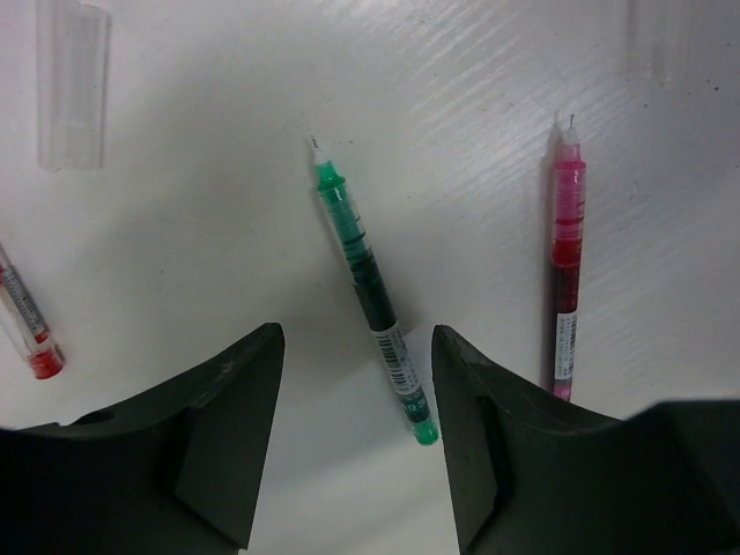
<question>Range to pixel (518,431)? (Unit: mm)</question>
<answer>63 mm</answer>
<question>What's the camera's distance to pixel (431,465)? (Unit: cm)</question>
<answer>19.3 cm</answer>
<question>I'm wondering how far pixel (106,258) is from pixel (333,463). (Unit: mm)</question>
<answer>115 mm</answer>
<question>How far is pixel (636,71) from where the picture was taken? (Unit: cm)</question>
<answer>12.8 cm</answer>
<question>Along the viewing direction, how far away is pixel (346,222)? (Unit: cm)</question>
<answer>13.5 cm</answer>
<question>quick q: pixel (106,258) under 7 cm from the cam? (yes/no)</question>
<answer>no</answer>
